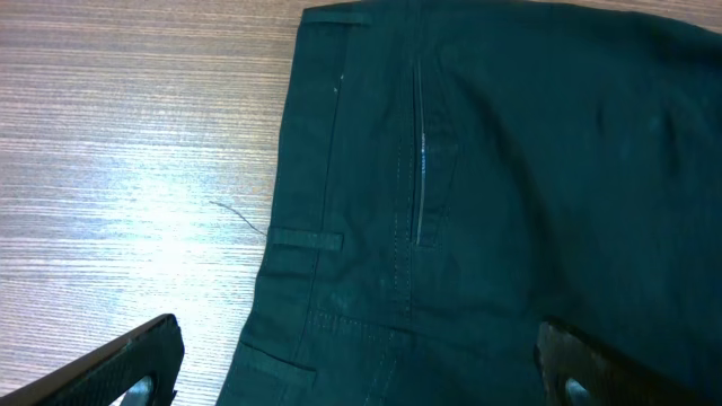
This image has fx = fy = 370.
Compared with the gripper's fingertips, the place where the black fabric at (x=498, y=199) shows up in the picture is higher.
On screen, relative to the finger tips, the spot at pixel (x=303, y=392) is lower.
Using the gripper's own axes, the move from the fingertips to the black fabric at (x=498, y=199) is 3.8 inches to the right, 1.5 inches down and 6.3 inches forward.
